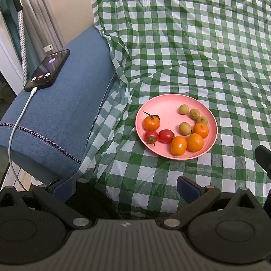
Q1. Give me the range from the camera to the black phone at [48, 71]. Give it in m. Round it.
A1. 0.28 m

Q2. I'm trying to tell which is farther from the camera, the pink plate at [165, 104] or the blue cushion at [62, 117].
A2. the pink plate

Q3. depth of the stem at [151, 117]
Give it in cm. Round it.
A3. 35 cm

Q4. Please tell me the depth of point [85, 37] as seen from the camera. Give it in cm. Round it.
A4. 43 cm

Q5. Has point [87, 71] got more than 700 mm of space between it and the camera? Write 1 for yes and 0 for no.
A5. 0

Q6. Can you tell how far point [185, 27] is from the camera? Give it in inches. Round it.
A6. 19 in

